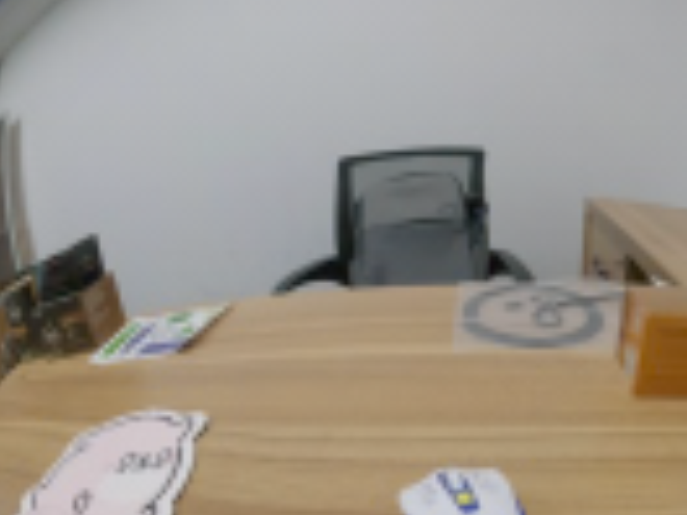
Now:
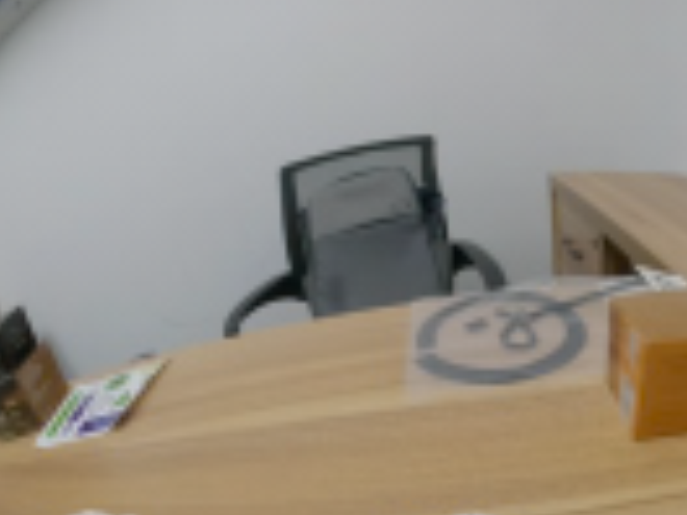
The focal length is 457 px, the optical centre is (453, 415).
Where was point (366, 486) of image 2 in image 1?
[418, 403]
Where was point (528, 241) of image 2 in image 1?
[559, 260]
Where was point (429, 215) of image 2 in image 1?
[472, 222]
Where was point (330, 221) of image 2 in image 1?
[381, 213]
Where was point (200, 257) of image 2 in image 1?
[246, 233]
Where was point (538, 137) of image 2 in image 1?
[580, 163]
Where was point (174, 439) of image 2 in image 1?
[242, 361]
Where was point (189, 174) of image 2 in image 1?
[248, 152]
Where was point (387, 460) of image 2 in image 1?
[436, 387]
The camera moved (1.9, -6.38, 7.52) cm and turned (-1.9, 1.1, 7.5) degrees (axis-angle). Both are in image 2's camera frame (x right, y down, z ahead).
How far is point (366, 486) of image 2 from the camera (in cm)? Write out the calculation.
Match in image 1: (418, 403)
Lens distortion: small
Without the rotation = (418, 403) rotated by (1.9, -1.1, -7.5) degrees = (407, 393)
Disparity in y = 393 - 486 = -93 px
Pixels from centre = 393 - 415 = -22 px
Depth = (focal length * move down - pixels from centre * move ahead) / disparity = (457 * (-6.38) - (-22) * 7.52) / (-93) = (-2915.66 - (-165.44)) / (-93) = -2750.22 / (-93) = 29.6 cm
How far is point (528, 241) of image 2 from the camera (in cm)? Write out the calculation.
Match in image 1: (559, 260)
Lens distortion: too large to triangulate
Depth ≈ 150.7 cm
